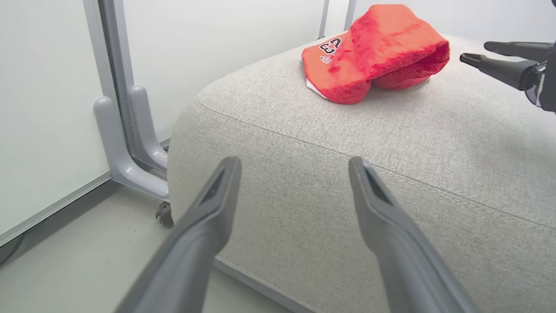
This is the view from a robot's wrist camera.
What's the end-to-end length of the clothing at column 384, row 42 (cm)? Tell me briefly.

Around 17 cm, longest side.

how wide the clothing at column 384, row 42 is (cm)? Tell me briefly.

It measures about 9 cm.

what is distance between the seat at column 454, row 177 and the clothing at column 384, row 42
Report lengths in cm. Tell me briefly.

16 cm or so.

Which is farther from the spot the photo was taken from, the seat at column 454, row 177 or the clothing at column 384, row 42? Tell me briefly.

That's the clothing.

